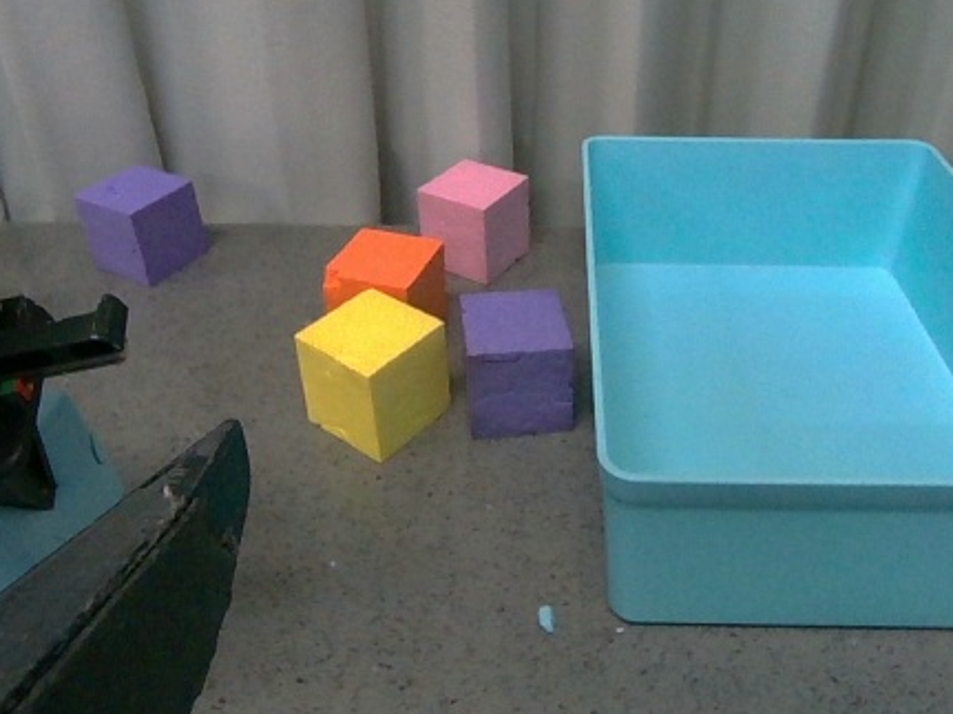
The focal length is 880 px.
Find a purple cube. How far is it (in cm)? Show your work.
Location: (520, 361)
Opposite edges: (516, 293), (524, 434)
Size in the image = sqrt((524 - 516)**2 + (434 - 293)**2) = 141 px
True size ~ 8.1 cm
Depth = focal length * true size / size in the image = 880 * 8.1 / 141 = 50.6 cm
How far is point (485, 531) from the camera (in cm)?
44.4
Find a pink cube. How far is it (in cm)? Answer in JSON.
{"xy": [478, 222], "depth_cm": 62.7}
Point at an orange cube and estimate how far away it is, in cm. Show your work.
Location: (383, 270)
Opposite edges: (326, 267), (445, 276)
Size in the image = sqrt((445 - 326)**2 + (276 - 267)**2) = 119 px
True size ~ 7.7 cm
Depth = focal length * true size / size in the image = 880 * 7.7 / 119 = 56.9 cm
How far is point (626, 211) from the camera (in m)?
0.64
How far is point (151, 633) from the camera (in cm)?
7.8
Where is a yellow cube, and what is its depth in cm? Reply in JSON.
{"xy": [370, 372], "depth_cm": 45.7}
